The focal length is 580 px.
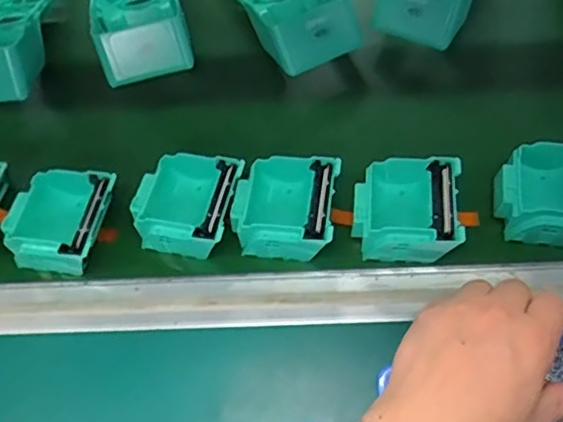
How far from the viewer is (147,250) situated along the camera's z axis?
46.3cm

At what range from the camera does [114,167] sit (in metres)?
0.512

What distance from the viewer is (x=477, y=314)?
0.321m

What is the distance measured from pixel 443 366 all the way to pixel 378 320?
106mm

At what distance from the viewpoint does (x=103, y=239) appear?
1.568 feet

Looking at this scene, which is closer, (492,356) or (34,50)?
(492,356)

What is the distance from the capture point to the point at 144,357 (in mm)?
420

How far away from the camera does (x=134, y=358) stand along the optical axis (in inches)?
16.56

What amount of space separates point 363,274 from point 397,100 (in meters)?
0.177

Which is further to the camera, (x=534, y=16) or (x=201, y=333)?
(x=534, y=16)

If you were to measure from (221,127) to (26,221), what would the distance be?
18.1 cm

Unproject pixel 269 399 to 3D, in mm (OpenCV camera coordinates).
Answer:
(-8, 131, 402)

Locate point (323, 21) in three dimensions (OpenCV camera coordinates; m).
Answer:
(0.037, -0.166, 0.504)

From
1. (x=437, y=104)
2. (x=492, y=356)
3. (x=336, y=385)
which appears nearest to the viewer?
(x=492, y=356)

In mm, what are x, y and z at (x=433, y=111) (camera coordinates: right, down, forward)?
(137, -90, 510)

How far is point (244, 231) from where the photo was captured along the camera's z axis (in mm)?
430

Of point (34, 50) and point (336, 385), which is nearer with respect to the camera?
point (336, 385)

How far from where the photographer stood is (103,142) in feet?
1.736

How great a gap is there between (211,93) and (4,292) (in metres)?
0.247

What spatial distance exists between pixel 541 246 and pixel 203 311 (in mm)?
260

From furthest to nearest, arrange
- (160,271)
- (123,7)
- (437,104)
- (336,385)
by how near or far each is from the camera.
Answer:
(123,7) → (437,104) → (160,271) → (336,385)

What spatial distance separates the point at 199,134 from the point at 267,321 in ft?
0.659

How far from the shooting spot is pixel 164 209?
457 mm
